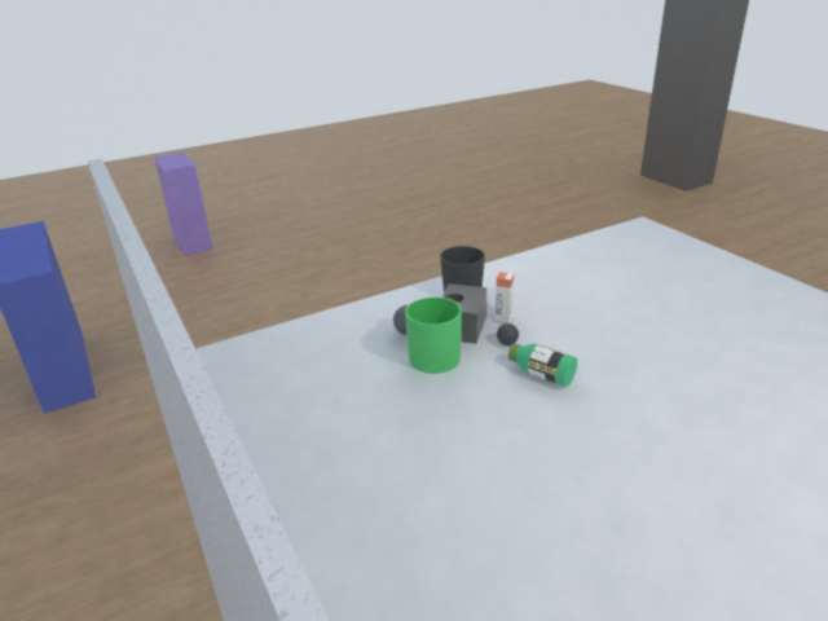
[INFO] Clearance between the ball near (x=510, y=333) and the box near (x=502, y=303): 4.8 centimetres
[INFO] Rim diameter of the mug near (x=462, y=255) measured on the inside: 8.3 centimetres
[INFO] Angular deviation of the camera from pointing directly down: 60°
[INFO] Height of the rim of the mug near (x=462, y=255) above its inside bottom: 8.6 centimetres
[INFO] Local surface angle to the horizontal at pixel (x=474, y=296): 1°
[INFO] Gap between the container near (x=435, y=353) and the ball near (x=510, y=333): 7.1 centimetres
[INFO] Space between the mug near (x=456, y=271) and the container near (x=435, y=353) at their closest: 13.7 centimetres
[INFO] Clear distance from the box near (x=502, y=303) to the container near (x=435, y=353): 11.7 centimetres
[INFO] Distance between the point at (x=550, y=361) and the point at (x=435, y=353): 18.5 centimetres
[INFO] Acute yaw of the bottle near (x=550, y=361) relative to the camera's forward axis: 52°
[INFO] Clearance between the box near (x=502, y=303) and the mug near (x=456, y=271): 5.6 centimetres
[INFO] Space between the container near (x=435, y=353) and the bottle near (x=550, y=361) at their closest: 8.1 centimetres
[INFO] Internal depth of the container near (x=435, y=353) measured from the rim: 9.3 centimetres
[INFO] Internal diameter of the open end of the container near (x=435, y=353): 8.7 centimetres
